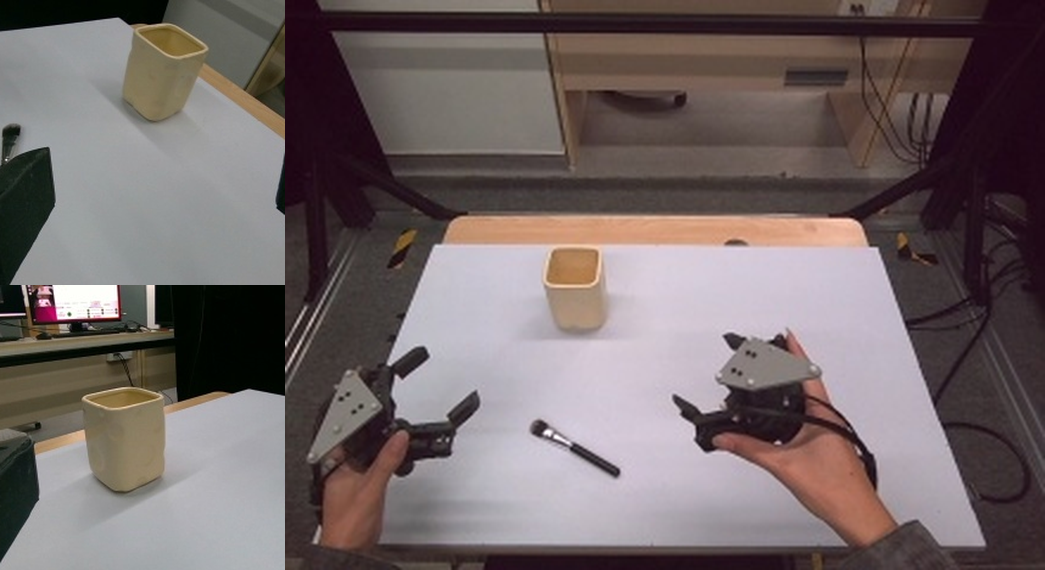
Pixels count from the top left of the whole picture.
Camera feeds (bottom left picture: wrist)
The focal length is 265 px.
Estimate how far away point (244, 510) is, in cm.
27.8
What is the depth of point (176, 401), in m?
2.170
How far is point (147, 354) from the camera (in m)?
1.778
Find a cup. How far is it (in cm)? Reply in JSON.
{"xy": [124, 436], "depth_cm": 28.3}
